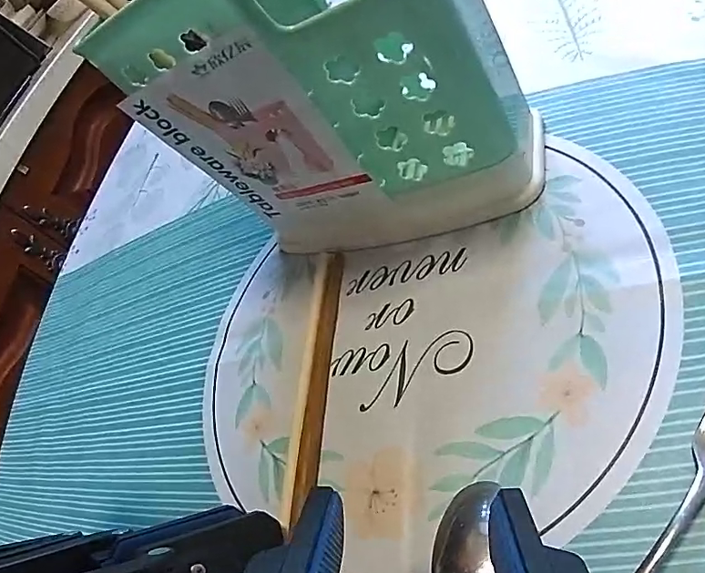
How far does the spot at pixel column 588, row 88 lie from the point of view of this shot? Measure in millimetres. 227 mm
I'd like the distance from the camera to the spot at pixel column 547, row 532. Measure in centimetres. 14.1 cm
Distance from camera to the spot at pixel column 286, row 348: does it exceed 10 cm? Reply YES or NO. YES
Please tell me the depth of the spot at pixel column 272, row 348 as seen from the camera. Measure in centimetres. 24.2 cm
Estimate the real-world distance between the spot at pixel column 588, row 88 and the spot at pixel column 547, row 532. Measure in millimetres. 192 mm
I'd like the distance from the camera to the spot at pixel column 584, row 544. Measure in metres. 0.133 m
